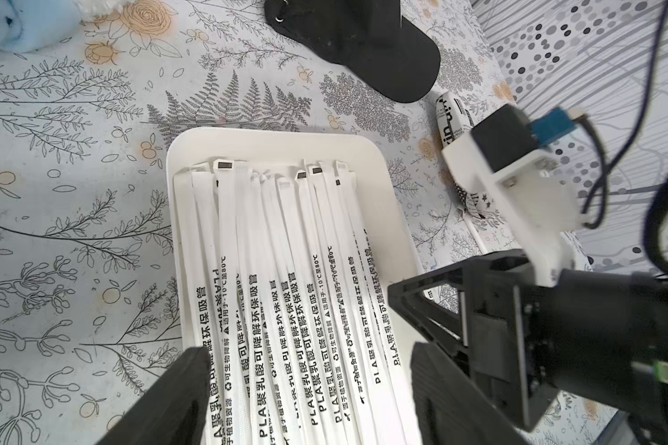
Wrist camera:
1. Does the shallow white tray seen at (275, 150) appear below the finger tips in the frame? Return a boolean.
False
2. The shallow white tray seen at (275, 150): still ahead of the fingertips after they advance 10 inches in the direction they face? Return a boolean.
False
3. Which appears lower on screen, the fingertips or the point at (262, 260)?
The fingertips
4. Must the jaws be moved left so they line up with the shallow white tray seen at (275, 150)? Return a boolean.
True
